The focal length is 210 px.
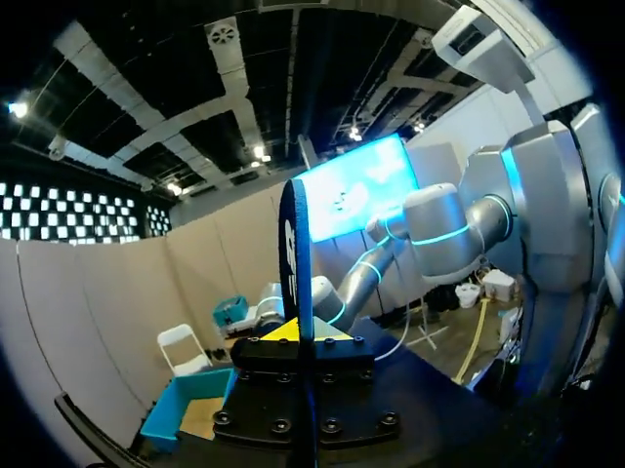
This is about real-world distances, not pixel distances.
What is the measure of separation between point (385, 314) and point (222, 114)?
532.6 centimetres

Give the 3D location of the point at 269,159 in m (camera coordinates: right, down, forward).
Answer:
(-1.407, -2.712, 6.585)

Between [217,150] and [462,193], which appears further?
[217,150]

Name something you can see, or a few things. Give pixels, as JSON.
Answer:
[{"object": "insole", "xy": [295, 253]}]

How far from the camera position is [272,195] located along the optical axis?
7.223 ft

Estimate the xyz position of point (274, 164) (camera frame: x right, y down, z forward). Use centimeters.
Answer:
(-125.3, -264.2, 690.8)

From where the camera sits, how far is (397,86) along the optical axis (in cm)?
425.5

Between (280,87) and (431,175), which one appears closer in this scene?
(431,175)

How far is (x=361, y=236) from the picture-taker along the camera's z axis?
212.0 centimetres

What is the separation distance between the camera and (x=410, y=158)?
6.965 feet

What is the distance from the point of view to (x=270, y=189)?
2204mm

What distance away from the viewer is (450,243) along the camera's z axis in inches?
11.38

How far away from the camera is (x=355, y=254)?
2127 mm

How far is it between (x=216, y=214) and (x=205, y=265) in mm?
639

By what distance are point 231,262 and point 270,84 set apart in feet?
13.37

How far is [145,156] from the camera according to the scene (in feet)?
13.37

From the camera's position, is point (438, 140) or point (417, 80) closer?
point (438, 140)

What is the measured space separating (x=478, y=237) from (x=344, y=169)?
1403mm
